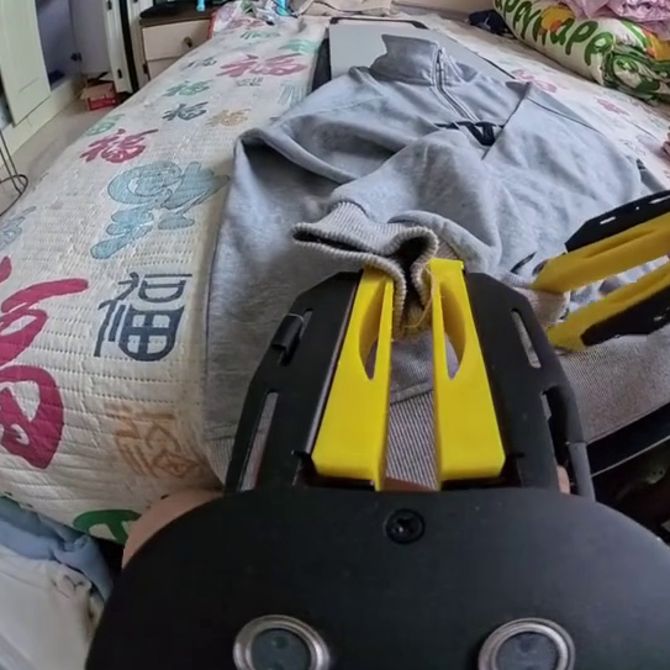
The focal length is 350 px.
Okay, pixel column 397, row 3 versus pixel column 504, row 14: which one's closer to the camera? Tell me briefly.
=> Going with pixel column 504, row 14.
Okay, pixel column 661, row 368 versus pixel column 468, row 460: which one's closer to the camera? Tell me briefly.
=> Going with pixel column 468, row 460.
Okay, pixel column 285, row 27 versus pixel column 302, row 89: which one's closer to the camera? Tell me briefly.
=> Going with pixel column 302, row 89.
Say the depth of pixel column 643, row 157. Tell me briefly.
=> Close to 41.0cm.
